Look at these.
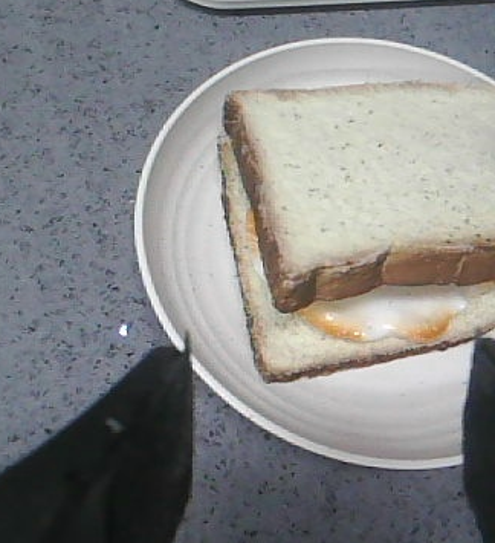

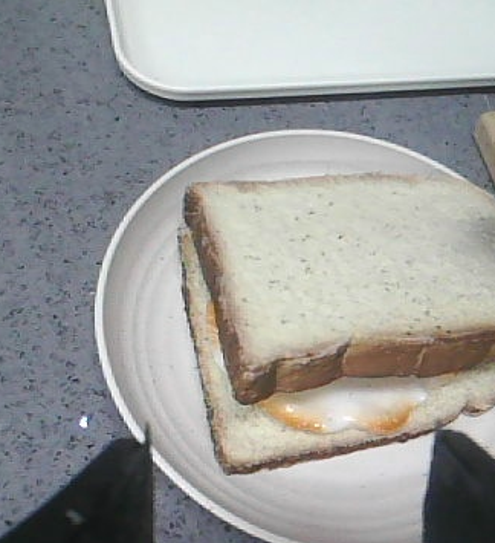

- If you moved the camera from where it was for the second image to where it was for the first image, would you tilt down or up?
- down
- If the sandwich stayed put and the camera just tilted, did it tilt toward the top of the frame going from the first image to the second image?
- yes
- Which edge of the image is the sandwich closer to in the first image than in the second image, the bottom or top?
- top
